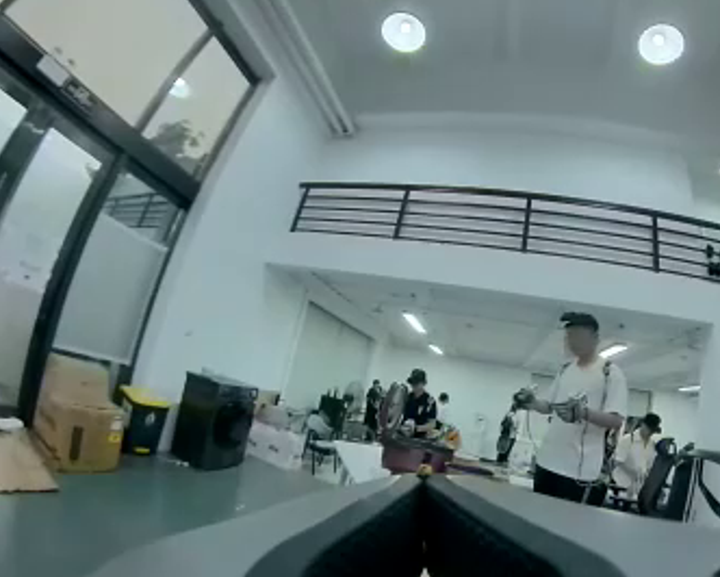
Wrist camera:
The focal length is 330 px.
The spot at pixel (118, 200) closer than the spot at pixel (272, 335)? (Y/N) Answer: Y.
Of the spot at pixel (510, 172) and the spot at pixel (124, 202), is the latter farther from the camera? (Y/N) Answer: N.
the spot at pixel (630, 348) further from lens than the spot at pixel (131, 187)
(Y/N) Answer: Y.
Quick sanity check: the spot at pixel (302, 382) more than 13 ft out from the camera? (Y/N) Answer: Y.
